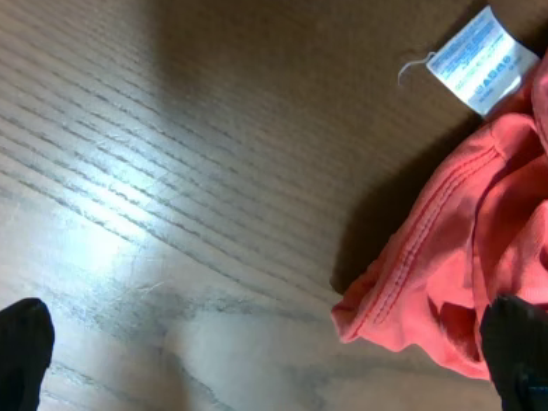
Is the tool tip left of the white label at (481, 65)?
Yes
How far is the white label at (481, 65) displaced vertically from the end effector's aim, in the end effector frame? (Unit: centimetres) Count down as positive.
-2.4
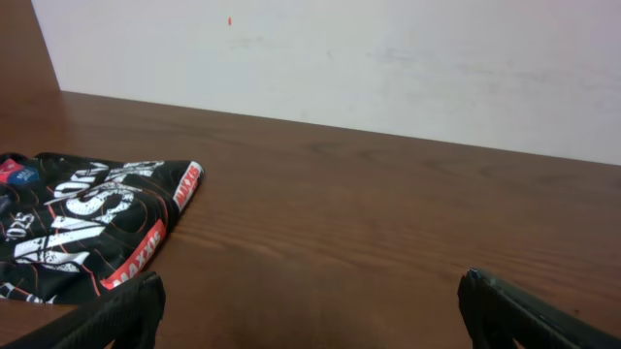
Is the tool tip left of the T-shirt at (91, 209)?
No
